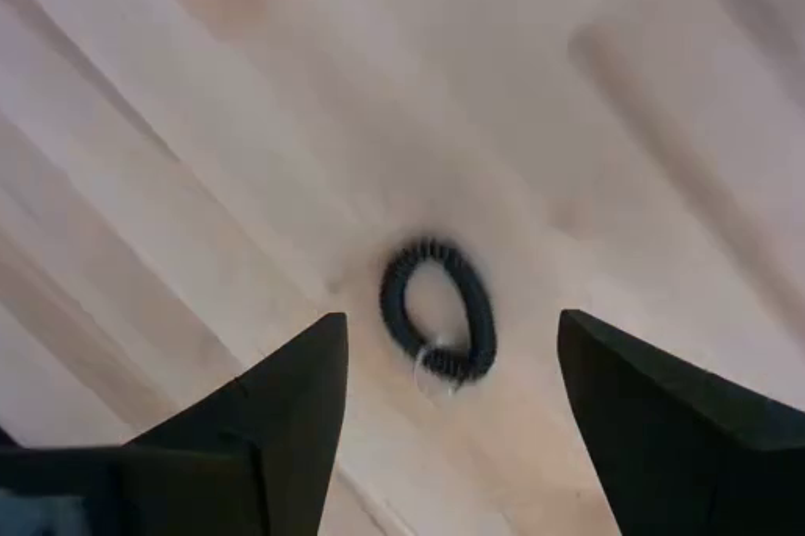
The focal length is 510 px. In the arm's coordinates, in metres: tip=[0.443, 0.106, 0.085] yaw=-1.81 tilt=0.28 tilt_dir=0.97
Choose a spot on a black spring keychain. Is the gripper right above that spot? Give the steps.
Black spring keychain: pixel (460, 363)
Where the gripper would land: (502, 247)
Gap right in the picture ~ -0.015 m
Gap up in the picture ~ -0.046 m
Picture right, in the arm's axes = (cos(yaw), sin(yaw)) = (cos(-1.81), sin(-1.81)) = (-0.237, -0.972)
Picture up, in the arm's axes = (-sin(yaw), cos(yaw)) = (0.972, -0.237)
Move = gap right * picture right + gap up * picture up = -0.015 * (-0.237, -0.972) + (-0.046) * (0.972, -0.237) = (-0.041, 0.025) m
Goal = tip + move = (0.443, 0.106) + (-0.041, 0.025) = (0.402, 0.131) m
Distance to move = sqrt((-0.041)**2 + 0.025**2) = 0.048 m
Lined up (within 0.02 m)? 0.048 >= 0.02, so no
